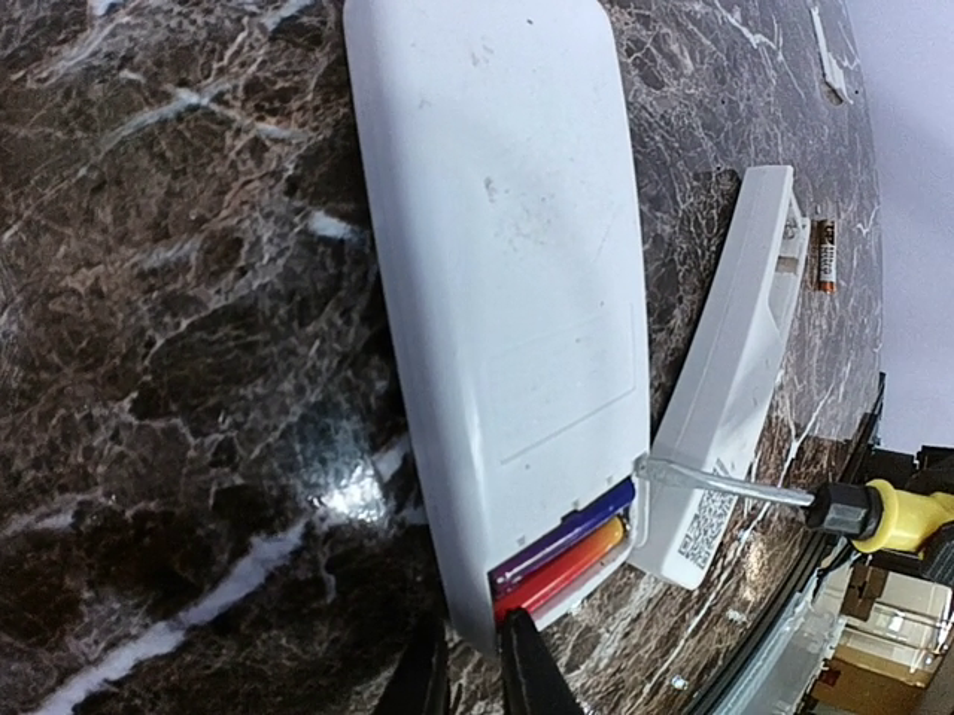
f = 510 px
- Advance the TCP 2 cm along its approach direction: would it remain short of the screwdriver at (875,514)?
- no
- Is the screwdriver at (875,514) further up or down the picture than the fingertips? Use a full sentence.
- In the picture, the screwdriver at (875,514) appears further up.
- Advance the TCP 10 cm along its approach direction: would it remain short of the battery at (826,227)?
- yes
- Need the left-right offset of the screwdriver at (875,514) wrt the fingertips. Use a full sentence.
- Compared with the fingertips, the screwdriver at (875,514) sits off to the side by 9.9 cm to the right.
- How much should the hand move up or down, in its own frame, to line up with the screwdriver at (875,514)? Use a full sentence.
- In the gripper's frame, the screwdriver at (875,514)'s up/down displacement from the approach line is 1.4 cm up.
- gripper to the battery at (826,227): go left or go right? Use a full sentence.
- The battery at (826,227) lies to the gripper's right.
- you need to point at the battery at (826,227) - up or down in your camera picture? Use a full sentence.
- In the wrist camera image, pointing straight at the battery at (826,227) requires the gripper to move up.
